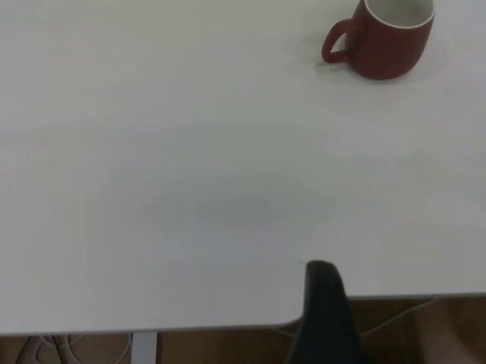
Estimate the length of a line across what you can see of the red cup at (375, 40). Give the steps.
Physical span ~ 11.1 cm
Edges: (325, 40), (427, 40)
Span in pixels = 427 - 325 = 102 px
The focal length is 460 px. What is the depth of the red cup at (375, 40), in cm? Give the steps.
Depth = focal length * physical span / span in pixels = 460 * 11.1 / 102 = 50.1 cm
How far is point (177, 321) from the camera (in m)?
0.45
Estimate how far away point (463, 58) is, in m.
0.59
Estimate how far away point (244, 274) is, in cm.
47.0
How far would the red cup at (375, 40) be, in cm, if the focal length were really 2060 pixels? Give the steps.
Depth = focal length * physical span / span in pixels = 2060 * 11.1 / 102 = 224.2 cm
